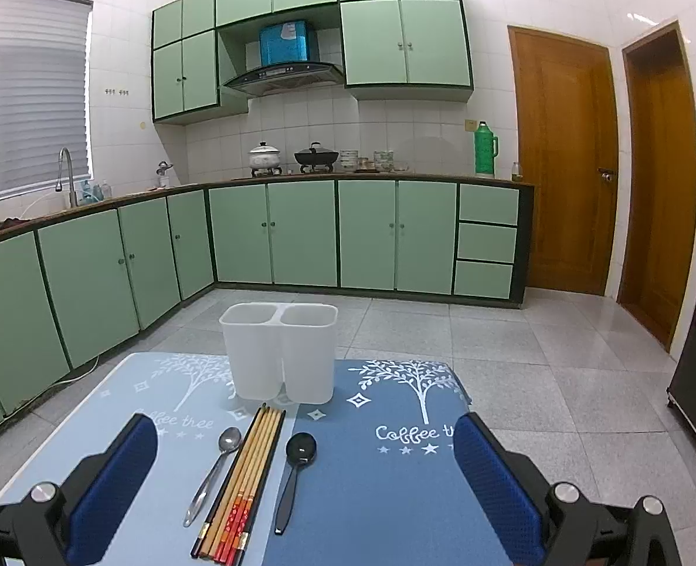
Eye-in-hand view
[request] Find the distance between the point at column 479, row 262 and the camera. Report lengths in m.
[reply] Somewhere near 2.102m.
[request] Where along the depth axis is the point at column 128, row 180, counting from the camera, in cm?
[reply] 220.4cm, roughly.
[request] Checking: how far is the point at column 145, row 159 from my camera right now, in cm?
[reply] Maybe 235.6cm.
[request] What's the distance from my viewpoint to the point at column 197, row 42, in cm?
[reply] That's 208.1cm.
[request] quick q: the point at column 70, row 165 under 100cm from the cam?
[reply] No.
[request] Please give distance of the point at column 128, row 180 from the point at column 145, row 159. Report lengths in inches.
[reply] I get 10.1in.
